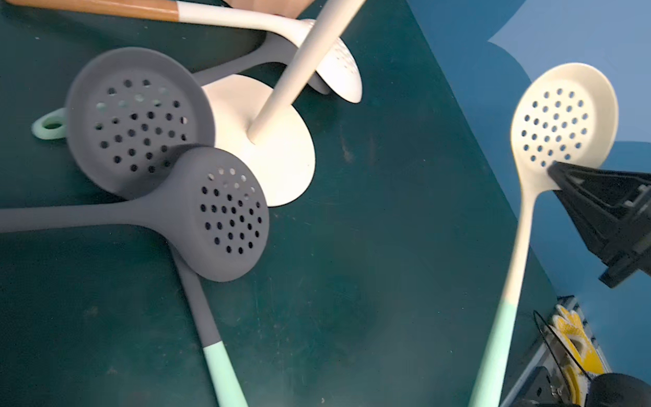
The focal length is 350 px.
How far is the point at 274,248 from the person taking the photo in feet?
1.059

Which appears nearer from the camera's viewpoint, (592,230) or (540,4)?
(592,230)

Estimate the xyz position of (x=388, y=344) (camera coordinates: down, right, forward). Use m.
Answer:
(0.137, 0.066, 0.360)

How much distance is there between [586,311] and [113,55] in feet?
2.492

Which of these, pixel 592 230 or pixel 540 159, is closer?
pixel 592 230

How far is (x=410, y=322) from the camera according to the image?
389 mm

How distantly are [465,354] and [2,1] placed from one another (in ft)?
1.768

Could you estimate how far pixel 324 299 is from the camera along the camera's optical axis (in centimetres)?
33.4

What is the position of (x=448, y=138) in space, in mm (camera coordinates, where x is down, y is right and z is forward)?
(-98, 202, 580)

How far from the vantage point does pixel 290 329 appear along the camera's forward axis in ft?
0.995

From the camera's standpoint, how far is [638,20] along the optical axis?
1.611 ft

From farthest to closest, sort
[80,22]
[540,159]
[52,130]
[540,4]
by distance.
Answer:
[540,4] > [540,159] > [80,22] > [52,130]

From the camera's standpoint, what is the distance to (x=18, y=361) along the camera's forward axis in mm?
201

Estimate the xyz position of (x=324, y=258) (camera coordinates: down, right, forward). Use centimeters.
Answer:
(5.3, -0.1, 35.1)

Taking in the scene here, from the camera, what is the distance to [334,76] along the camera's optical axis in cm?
37.8

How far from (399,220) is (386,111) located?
15.6 cm

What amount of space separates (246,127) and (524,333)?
48.1 cm

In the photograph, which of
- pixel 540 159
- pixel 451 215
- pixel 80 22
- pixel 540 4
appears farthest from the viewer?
pixel 540 4

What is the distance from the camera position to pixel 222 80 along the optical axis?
13.72 inches

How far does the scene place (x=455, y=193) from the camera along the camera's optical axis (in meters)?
0.534

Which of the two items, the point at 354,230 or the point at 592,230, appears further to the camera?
the point at 354,230

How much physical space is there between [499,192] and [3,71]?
0.654 meters

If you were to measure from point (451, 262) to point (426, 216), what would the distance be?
65 millimetres
